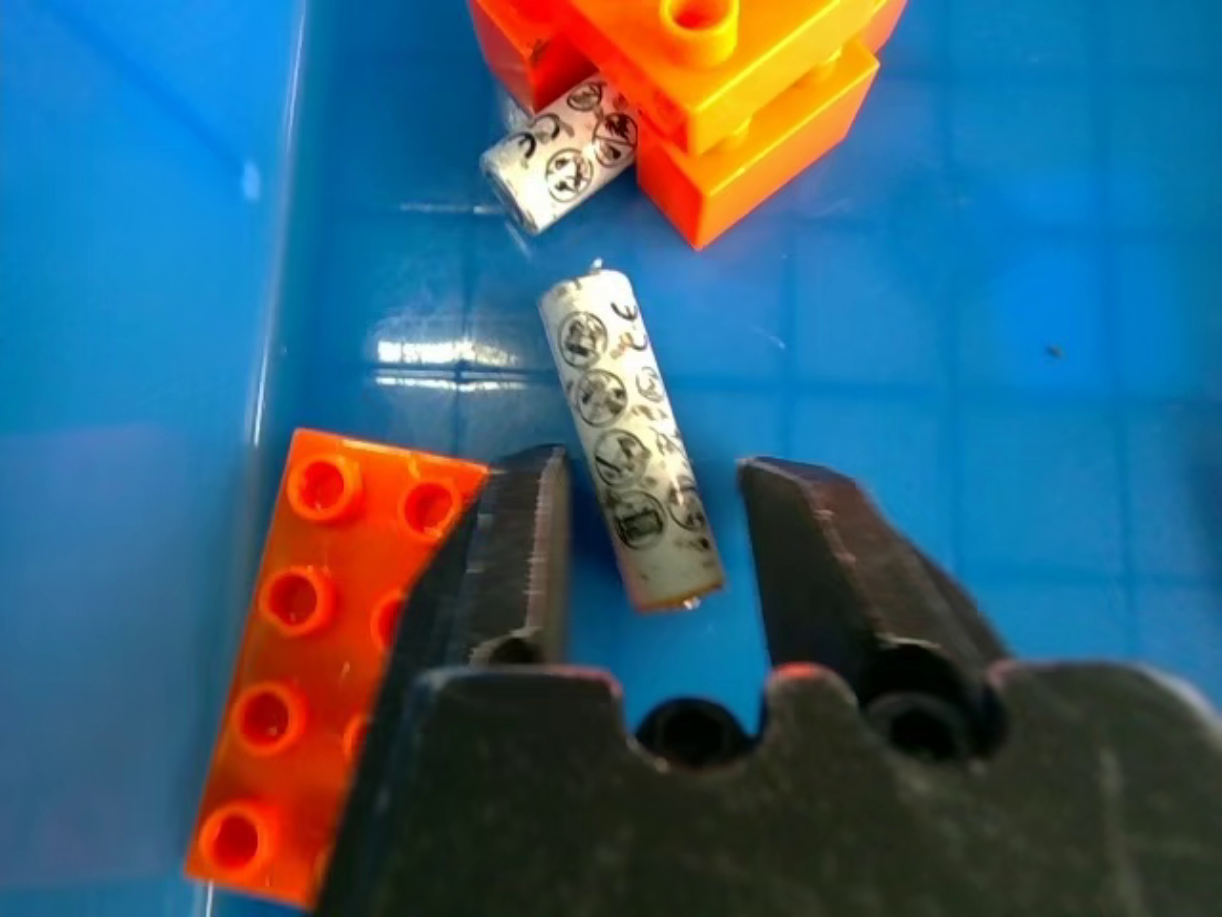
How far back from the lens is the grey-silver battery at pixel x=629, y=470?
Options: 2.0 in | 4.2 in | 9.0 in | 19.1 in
4.2 in
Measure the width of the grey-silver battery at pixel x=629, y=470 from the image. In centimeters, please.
1.4 cm
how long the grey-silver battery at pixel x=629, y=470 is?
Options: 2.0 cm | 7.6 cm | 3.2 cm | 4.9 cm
4.9 cm
